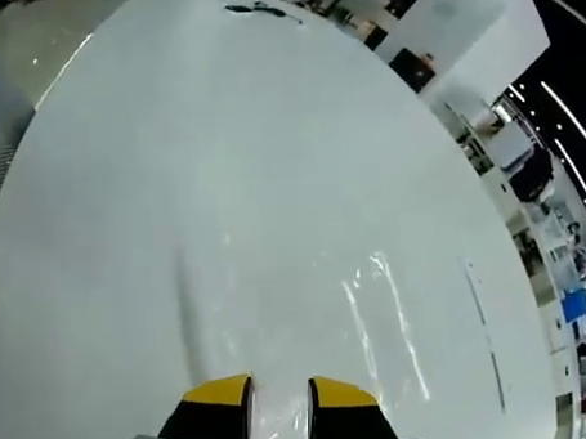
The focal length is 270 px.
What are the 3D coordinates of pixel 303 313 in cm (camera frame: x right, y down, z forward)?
(0.8, 7.1, 19.6)

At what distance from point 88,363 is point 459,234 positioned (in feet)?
1.762

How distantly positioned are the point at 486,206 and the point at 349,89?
21.19 inches

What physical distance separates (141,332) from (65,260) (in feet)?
0.233

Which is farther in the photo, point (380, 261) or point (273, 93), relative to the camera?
point (273, 93)

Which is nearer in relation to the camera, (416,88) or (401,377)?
(401,377)

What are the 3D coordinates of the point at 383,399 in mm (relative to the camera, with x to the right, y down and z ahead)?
(79, 149, 183)

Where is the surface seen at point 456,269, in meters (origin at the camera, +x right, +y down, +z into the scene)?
(0.254, 0.071, 0.361)

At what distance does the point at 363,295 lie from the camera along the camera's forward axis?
0.776 feet

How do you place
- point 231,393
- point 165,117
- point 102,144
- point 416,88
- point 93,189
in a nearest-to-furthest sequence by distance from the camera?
point 231,393 < point 93,189 < point 102,144 < point 165,117 < point 416,88

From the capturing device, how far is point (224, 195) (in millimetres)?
222

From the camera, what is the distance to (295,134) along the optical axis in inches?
12.95

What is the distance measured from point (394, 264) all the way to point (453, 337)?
0.431 feet

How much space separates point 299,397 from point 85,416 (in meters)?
0.140

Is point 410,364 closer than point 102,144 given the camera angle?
No

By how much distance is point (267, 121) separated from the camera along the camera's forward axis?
317 mm

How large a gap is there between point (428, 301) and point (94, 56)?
536 millimetres

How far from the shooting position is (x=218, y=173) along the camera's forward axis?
0.763 feet

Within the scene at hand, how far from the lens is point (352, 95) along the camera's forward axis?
53.7 cm

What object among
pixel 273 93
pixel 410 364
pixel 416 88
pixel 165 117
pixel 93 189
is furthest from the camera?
pixel 416 88

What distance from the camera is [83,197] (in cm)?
15.7

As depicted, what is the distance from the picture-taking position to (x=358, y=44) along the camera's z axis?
119.4cm

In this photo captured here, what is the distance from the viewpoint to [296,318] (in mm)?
191
